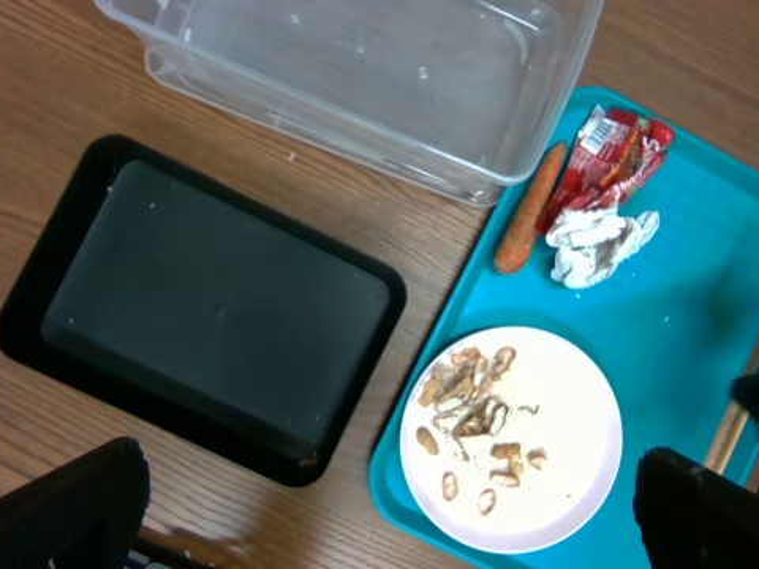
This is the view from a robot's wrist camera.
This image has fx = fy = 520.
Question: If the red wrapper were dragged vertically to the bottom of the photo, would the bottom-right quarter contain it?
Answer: yes

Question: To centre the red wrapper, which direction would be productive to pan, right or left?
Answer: right

